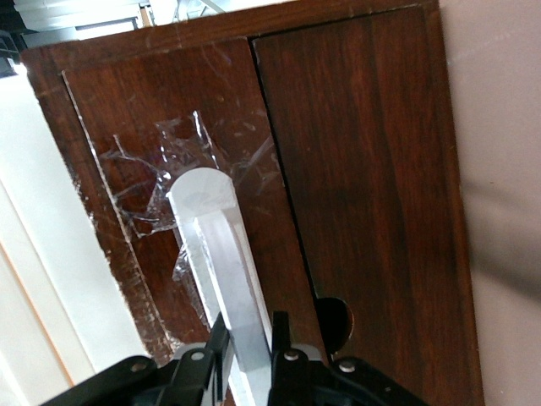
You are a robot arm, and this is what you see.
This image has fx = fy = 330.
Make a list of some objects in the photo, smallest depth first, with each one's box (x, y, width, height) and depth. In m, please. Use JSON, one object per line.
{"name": "clear plastic tape", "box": [99, 111, 181, 216], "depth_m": 0.155}
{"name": "brown wooden cabinet", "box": [24, 0, 459, 405], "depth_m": 0.171}

